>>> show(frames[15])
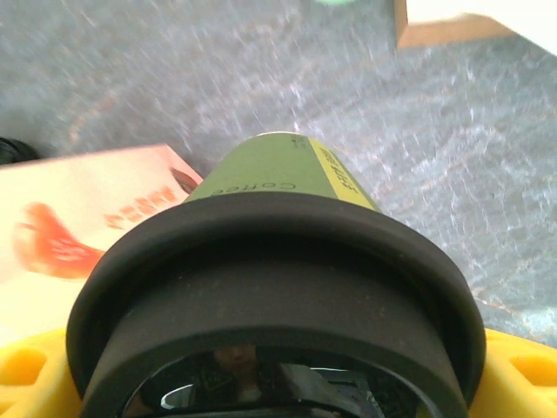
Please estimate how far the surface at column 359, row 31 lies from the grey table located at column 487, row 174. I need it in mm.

approx. 212 mm

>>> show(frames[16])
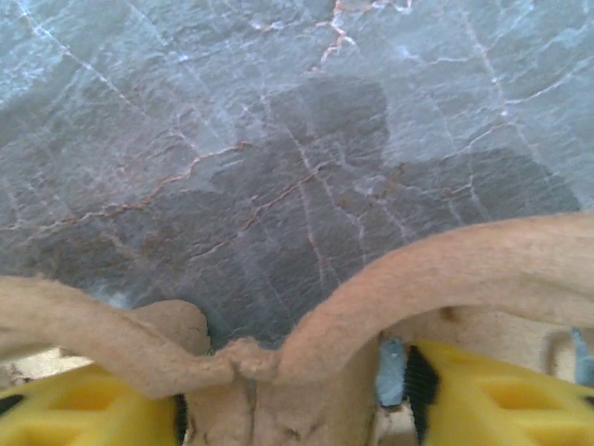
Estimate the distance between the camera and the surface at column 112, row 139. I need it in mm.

approx. 88 mm

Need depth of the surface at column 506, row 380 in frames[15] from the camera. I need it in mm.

approx. 62 mm

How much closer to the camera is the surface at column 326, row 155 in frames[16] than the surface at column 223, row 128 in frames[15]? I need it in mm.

325 mm

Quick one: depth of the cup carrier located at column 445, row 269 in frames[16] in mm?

approx. 62 mm

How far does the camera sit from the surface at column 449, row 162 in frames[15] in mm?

approx. 370 mm

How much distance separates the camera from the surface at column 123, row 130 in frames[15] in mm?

approx. 434 mm

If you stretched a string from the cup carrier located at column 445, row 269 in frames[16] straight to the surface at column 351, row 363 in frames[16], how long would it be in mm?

approx. 29 mm

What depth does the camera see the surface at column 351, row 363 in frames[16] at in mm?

approx. 75 mm

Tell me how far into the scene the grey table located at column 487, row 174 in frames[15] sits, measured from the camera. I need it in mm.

approx. 364 mm

